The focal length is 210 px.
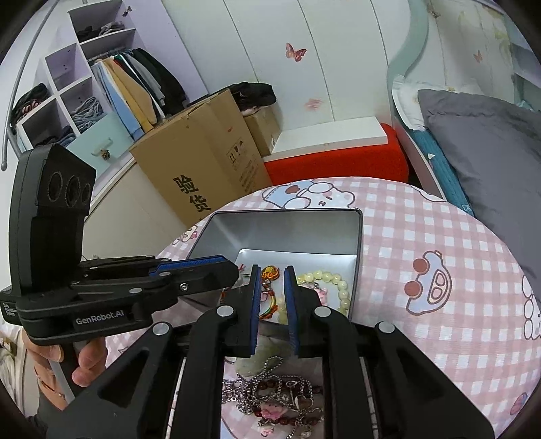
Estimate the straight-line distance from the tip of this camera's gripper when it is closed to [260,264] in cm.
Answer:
9.9

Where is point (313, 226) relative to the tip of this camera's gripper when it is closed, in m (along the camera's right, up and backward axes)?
(0.037, 0.031, -0.048)

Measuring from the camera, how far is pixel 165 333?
0.06m

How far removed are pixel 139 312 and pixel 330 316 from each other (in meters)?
0.09

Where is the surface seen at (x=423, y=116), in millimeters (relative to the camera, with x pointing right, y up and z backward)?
(742, 502, -717)

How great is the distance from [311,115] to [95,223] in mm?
1306

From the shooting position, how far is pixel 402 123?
0.86 meters

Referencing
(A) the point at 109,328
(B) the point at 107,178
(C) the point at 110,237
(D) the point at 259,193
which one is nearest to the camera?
(A) the point at 109,328

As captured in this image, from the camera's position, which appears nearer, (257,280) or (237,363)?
(257,280)

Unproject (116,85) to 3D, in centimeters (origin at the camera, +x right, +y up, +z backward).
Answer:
(-79.2, 69.6, -69.1)

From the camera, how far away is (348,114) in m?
1.11

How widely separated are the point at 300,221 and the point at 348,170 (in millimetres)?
952

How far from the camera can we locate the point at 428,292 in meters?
0.14

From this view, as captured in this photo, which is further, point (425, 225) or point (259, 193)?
point (259, 193)

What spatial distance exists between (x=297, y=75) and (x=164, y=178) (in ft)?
3.04

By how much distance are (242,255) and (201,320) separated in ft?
0.56

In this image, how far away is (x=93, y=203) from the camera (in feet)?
2.14

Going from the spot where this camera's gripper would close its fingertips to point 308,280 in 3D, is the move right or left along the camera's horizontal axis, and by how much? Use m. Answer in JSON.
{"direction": "right", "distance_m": 0.034}

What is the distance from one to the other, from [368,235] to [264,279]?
117 millimetres

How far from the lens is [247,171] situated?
909mm

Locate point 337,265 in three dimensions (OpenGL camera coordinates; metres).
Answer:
(0.066, -0.044, -0.191)

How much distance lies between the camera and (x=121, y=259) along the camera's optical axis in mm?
138

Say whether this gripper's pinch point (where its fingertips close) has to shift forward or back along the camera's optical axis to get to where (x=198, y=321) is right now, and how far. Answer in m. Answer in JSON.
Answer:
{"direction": "back", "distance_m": 0.058}

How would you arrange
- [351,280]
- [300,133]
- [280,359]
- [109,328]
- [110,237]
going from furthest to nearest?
[300,133]
[110,237]
[351,280]
[280,359]
[109,328]

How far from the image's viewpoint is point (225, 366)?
15.7 centimetres

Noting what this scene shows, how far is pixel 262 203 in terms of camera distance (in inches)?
11.93

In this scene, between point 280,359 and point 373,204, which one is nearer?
point 280,359
